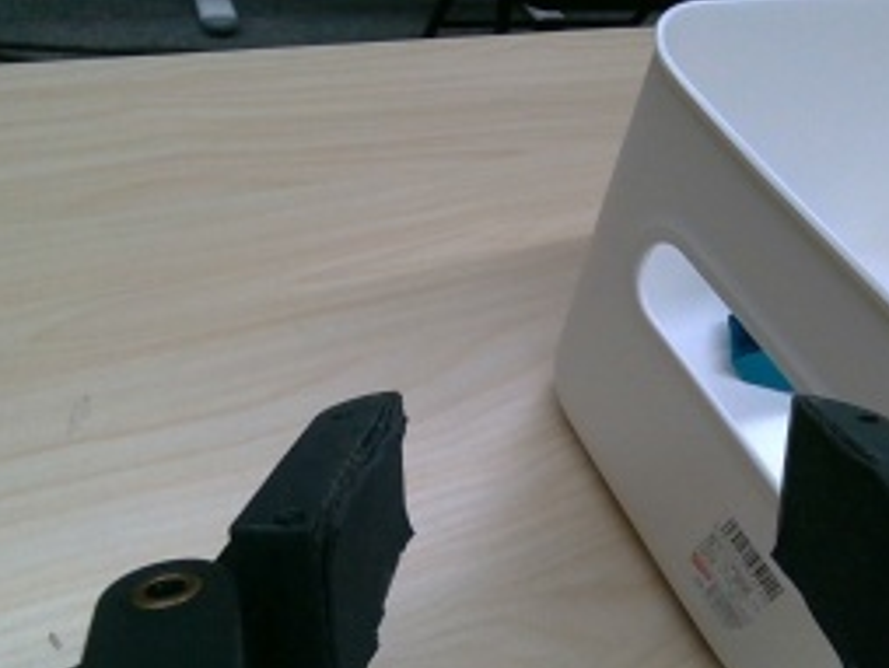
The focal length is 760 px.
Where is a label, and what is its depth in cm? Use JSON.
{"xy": [736, 575], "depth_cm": 22.0}
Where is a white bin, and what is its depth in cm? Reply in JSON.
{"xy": [873, 141], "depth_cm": 30.9}
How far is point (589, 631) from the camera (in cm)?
25.3
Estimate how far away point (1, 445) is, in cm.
24.7
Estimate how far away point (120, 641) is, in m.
0.063
